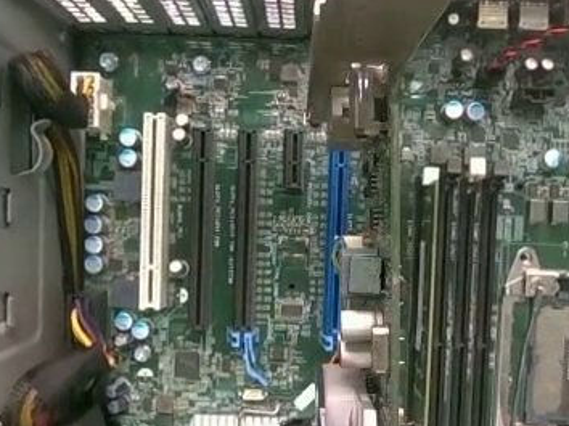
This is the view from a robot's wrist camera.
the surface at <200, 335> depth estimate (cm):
29
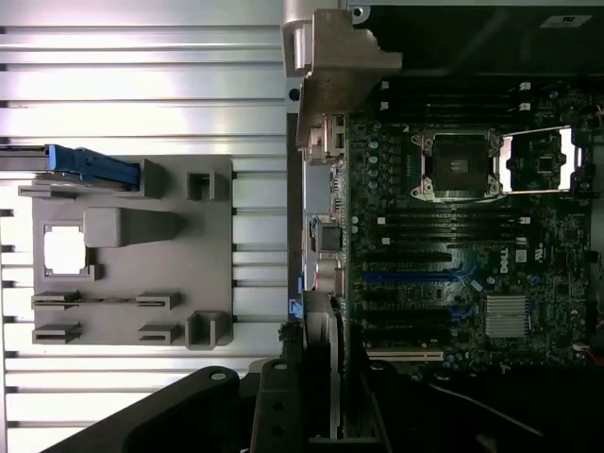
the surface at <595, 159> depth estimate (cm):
39
